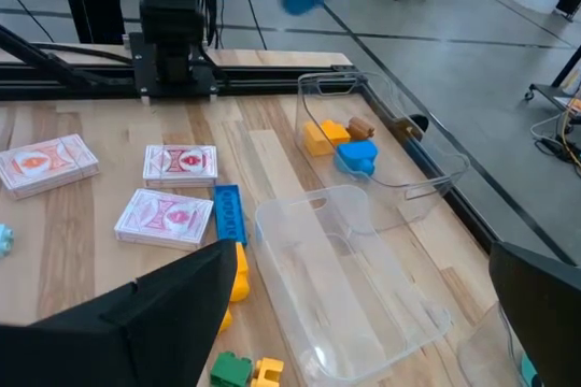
Operator: Along the tool's pointing axis, how far past the tip is the small blue toy at (3, 234)?
Robot: 22 centimetres
Operator: The small blue toy at (3, 234): left or right of the hand?
Robot: Left
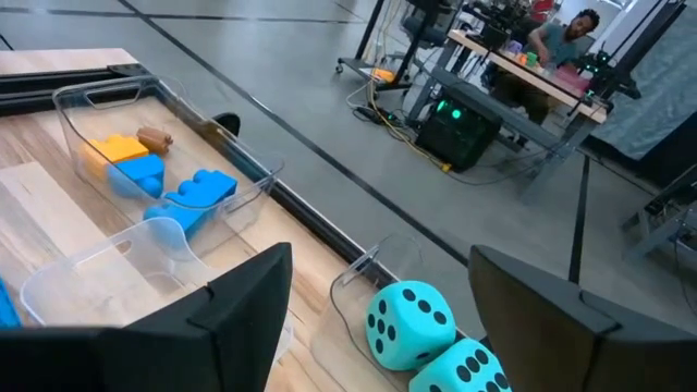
Operator: Along the tool's pointing axis, how far past the tip is the dice at (410, 320)?
Robot: 22 centimetres
Operator: The dice at (410, 320): left or right of the hand?
Robot: Right
